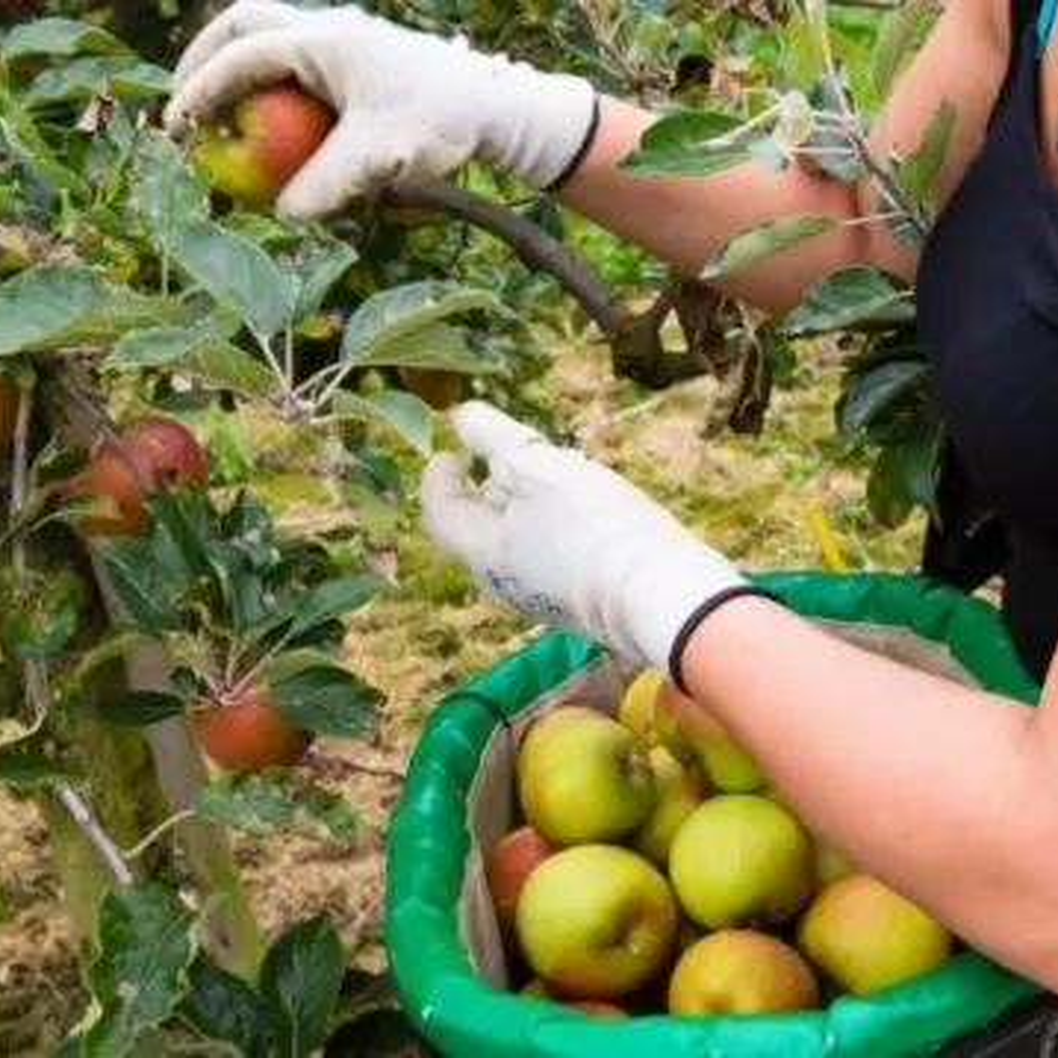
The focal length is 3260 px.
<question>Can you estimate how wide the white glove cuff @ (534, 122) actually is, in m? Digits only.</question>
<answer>0.07</answer>
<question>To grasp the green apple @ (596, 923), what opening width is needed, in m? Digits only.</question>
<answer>0.07</answer>
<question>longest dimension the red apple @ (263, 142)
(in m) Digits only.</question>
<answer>0.07</answer>
